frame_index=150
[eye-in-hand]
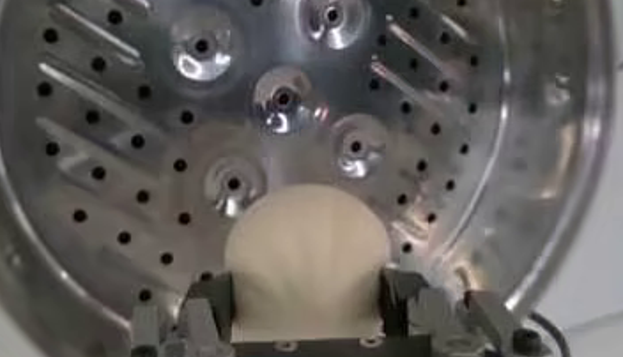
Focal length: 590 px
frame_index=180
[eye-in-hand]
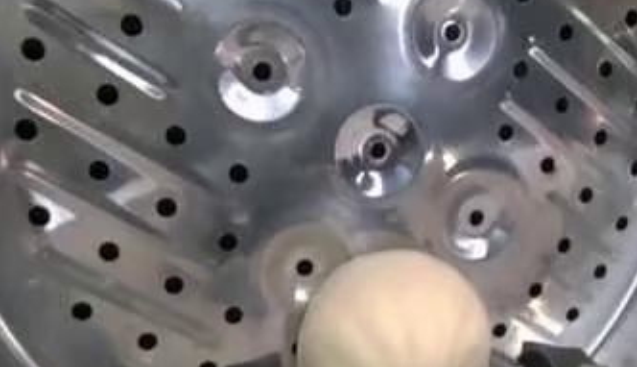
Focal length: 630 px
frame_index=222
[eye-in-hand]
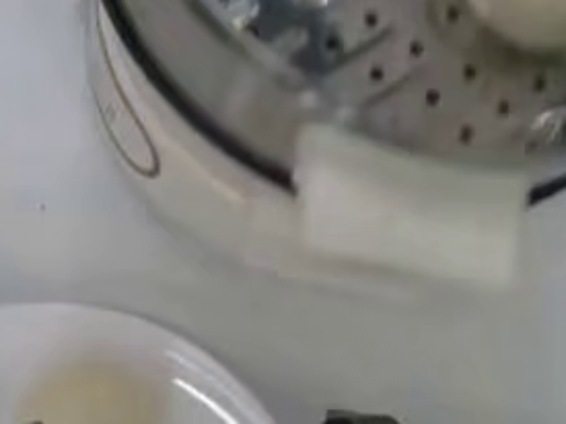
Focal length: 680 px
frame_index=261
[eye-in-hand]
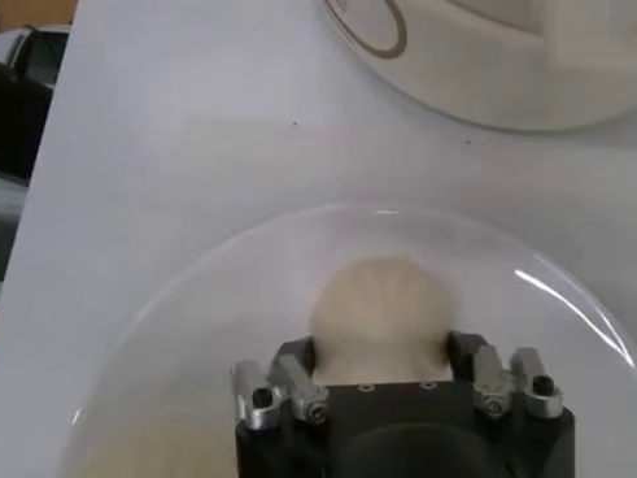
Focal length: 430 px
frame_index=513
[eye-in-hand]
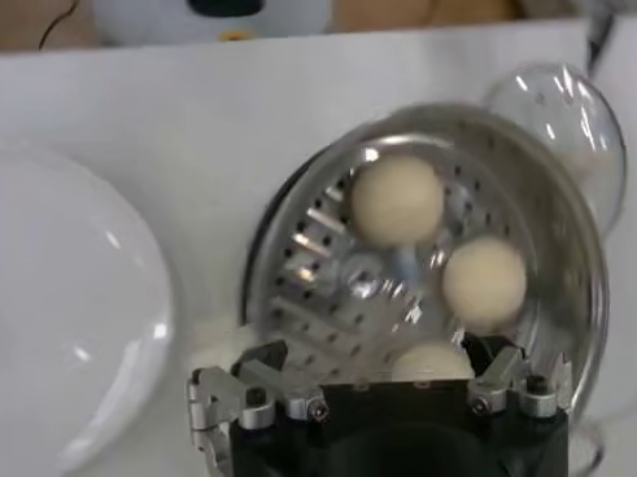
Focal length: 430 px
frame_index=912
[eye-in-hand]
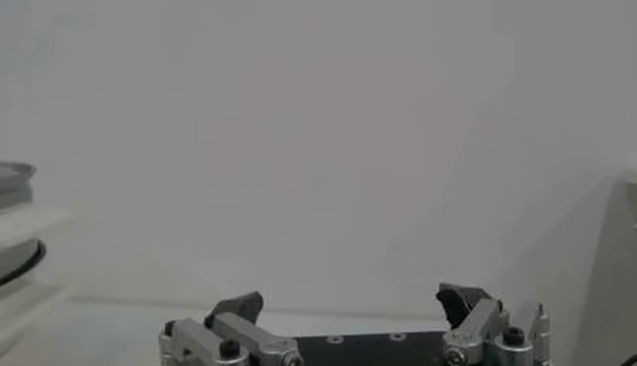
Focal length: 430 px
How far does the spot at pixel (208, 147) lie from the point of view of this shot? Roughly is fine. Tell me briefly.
Its depth is about 608 millimeters.
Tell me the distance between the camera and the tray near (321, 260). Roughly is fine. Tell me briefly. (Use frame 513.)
That's 347 millimeters.
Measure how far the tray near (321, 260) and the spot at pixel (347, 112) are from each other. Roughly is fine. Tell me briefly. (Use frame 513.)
Approximately 238 millimeters.
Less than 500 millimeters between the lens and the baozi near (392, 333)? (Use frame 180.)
yes
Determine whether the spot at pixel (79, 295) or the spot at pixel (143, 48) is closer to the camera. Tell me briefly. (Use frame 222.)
The spot at pixel (143, 48) is the nearer one.
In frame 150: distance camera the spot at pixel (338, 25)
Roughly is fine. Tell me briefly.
Its depth is about 307 millimeters.
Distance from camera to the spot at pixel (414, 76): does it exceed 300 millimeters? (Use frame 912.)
yes
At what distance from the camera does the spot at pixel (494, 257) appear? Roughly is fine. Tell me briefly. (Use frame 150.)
About 324 millimeters from the camera.
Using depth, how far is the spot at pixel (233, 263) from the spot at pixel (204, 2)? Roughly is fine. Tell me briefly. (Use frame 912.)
Straight line: 360 millimeters.
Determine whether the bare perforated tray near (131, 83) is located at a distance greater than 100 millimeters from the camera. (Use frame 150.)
yes
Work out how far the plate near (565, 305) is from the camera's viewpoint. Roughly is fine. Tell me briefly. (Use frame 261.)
227 millimeters.
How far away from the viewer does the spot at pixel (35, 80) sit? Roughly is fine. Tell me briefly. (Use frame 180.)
Roughly 205 millimeters from the viewpoint.
